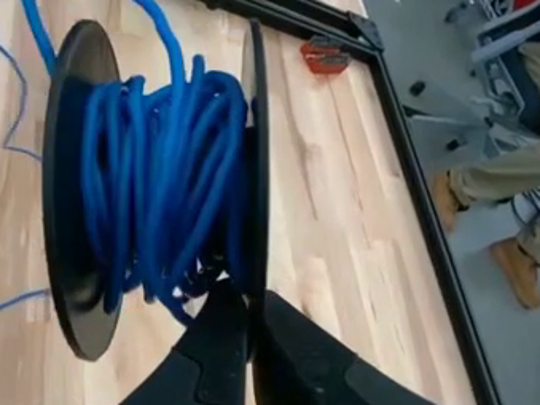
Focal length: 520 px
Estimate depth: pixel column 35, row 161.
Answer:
The camera is 16.5 in from pixel column 35, row 161.
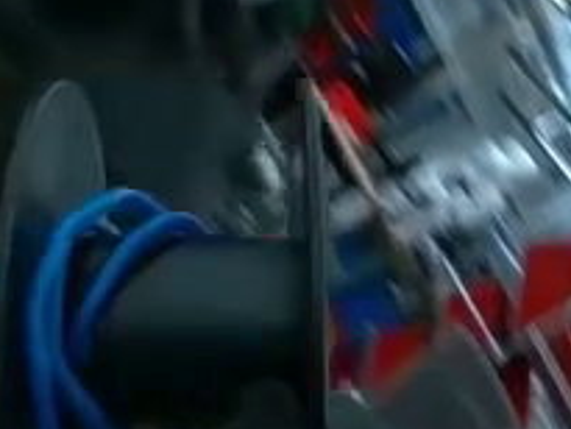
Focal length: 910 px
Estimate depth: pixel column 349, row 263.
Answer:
The camera is 149.1 in from pixel column 349, row 263.
